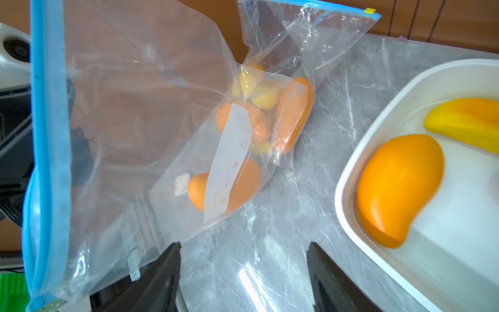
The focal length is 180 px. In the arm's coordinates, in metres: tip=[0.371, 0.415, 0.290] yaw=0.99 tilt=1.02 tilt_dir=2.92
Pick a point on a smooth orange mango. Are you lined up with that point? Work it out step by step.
Smooth orange mango: pixel (401, 178)
Going straight down, the gripper lands at: (320, 248)
Gap right in the picture ≈ 0.127 m
Gap up in the picture ≈ 0.082 m
Picture right, in the arm's axes = (cos(yaw), sin(yaw)) = (cos(0.99), sin(0.99)) = (0.549, 0.836)
Picture up, in the arm's axes = (-sin(yaw), cos(yaw)) = (-0.836, 0.549)
Move = gap right × picture right + gap up × picture up = 0.127 × (0.549, 0.836) + 0.082 × (-0.836, 0.549) = (0.001, 0.151) m
New position = tip + move = (0.371, 0.415) + (0.001, 0.151) = (0.372, 0.566) m
Distance to move = √(0.001² + 0.151²) = 0.151 m
Lined up (within 0.02 m)? 0.151 ≥ 0.02, so no
